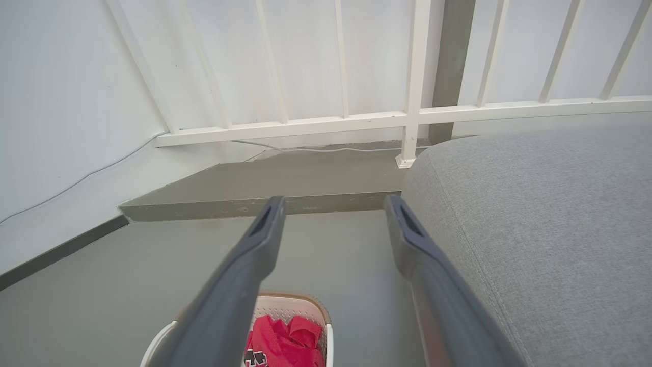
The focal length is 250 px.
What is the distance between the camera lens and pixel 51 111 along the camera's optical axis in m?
0.637

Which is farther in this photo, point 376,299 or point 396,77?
point 396,77

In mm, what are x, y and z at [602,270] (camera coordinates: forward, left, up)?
(205, -244, -77)

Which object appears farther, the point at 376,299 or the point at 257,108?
the point at 257,108

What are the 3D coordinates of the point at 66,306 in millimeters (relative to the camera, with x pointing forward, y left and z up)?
(626, 689, -329)

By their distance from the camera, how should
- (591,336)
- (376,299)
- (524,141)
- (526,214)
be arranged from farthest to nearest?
(376,299) > (524,141) > (526,214) > (591,336)

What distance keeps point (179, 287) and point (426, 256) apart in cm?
74.4

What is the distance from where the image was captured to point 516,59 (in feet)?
2.324

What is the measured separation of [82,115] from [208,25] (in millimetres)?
467

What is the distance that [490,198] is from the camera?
1.017 ft

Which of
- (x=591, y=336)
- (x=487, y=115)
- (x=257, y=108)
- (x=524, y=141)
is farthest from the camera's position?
(x=257, y=108)

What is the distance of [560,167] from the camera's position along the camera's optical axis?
31.5 cm

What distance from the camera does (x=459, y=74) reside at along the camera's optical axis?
840mm

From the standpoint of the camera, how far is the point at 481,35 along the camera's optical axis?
76.6 cm

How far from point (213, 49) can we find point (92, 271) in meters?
0.796

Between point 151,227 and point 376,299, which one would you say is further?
point 151,227

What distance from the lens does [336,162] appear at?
2.993 ft

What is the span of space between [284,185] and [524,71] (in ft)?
2.689

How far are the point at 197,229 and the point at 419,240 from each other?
0.867m

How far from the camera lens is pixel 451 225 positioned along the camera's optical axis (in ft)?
1.045

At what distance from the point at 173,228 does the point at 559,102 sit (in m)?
1.252

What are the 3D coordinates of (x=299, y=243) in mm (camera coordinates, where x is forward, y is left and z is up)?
(712, 73, -174)

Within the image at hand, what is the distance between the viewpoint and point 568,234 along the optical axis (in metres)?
0.240
